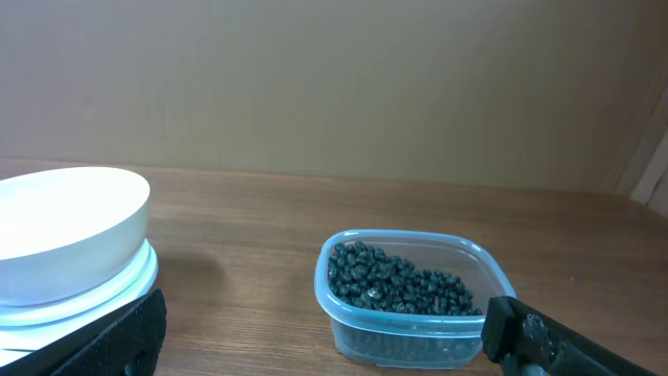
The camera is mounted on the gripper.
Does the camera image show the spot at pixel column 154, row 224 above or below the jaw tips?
above
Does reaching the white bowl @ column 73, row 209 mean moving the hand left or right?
left
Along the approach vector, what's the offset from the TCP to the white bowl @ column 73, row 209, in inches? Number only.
9.9
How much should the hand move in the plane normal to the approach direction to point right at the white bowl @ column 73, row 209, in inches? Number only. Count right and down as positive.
-11.2, 4.1
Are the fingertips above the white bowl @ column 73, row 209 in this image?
no
